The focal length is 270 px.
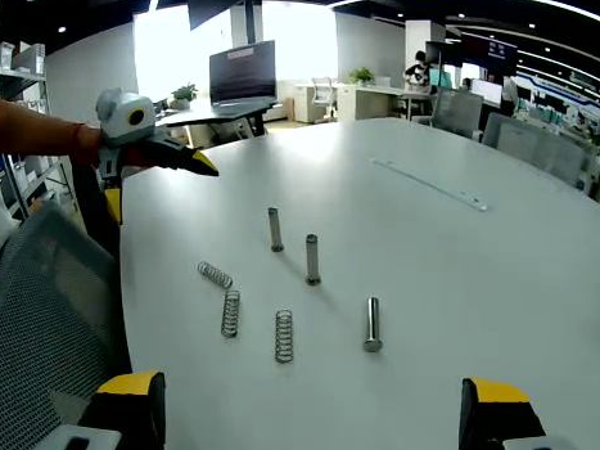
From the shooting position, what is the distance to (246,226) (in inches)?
15.88

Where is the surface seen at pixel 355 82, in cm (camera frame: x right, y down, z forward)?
(89.0, -236.7, 401.9)

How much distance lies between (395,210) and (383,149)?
0.36 metres

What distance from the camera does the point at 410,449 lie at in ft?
0.44

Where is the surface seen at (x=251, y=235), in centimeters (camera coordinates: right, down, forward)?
(-6.9, 1.5, 38.2)

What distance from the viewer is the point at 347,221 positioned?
1.313ft

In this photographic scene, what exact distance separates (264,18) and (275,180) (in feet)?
14.82

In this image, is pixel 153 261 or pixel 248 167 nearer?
pixel 153 261

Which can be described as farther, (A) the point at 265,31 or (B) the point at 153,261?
(A) the point at 265,31

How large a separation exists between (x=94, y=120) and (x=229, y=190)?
3873mm

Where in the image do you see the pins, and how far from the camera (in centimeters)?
(312, 260), 27.8 centimeters

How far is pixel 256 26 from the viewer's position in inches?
139.45

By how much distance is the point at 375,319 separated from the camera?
0.773 ft

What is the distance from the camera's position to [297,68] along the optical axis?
4217 millimetres

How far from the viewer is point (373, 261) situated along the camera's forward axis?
1.049ft

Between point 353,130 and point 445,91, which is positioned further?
point 445,91

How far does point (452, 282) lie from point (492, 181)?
1.416ft

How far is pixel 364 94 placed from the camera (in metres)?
3.53
